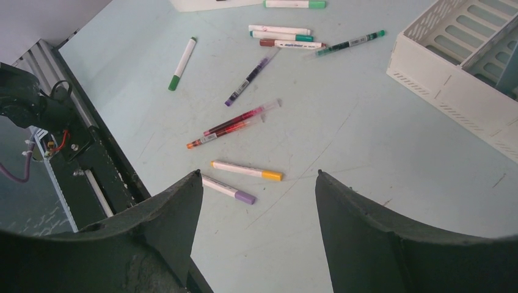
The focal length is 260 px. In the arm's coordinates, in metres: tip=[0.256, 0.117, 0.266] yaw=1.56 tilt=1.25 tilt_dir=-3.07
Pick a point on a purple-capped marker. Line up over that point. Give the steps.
Purple-capped marker: at (211, 183)
Where the gripper would land: (305, 216)
Error right in the image ≈ -0.149 m
Error up in the image ≈ 0.055 m
Image right, in the arm's axes = (cos(yaw), sin(yaw)) = (cos(1.56), sin(1.56)) = (0.011, 1.000)
Image up, in the arm's axes = (-sin(yaw), cos(yaw)) = (-1.000, 0.011)
Move = error right × image right + error up × image up = -0.149 × (0.011, 1.000) + 0.055 × (-1.000, 0.011) = (-0.057, -0.148) m
Target = tip + move = (0.256, 0.117) + (-0.057, -0.148) = (0.199, -0.031) m
Length of the move = √((-0.057)² + (-0.148)²) = 0.159 m
Lined up before the move (within 0.02 m)? 0.159 ≥ 0.02, so no
